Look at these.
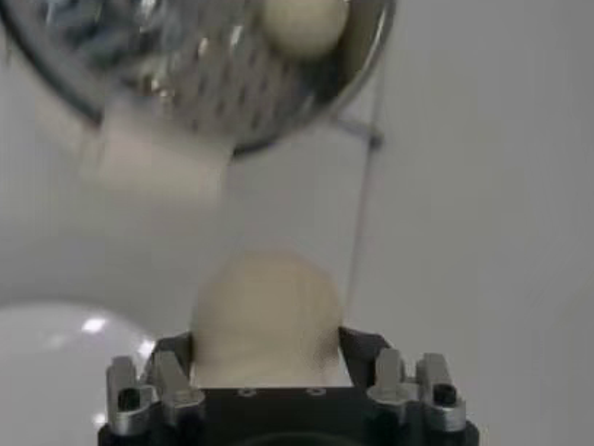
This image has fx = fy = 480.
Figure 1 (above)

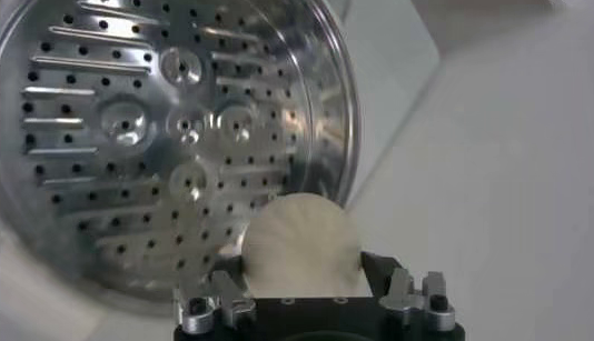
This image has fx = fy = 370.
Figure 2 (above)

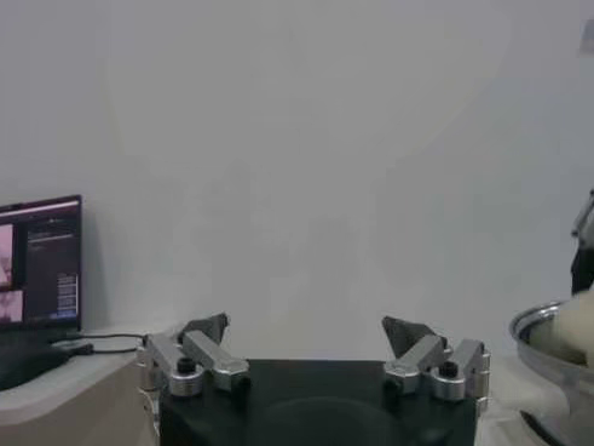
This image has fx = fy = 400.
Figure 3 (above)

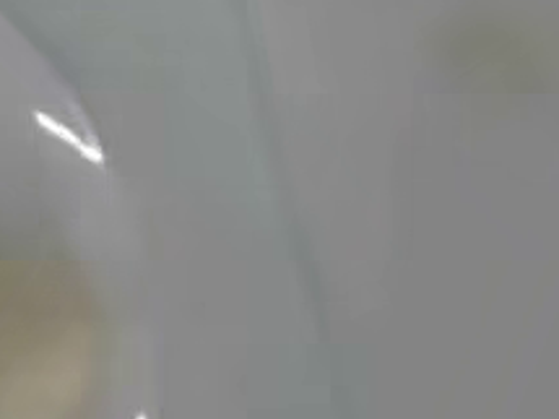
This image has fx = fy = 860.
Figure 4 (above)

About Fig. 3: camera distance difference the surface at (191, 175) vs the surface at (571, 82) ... 13.4 centimeters
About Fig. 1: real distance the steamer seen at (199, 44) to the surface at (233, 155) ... 10.2 centimeters
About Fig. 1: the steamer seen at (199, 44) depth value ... 36.6 centimeters
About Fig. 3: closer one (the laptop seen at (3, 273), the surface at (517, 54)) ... The surface at (517, 54)
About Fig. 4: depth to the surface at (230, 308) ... 49.1 centimeters
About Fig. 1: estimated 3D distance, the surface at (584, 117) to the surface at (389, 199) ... 20.9 centimeters
